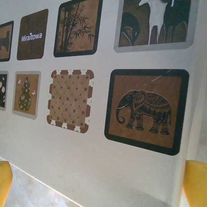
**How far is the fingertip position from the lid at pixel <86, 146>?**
Looks like 1.5 cm.

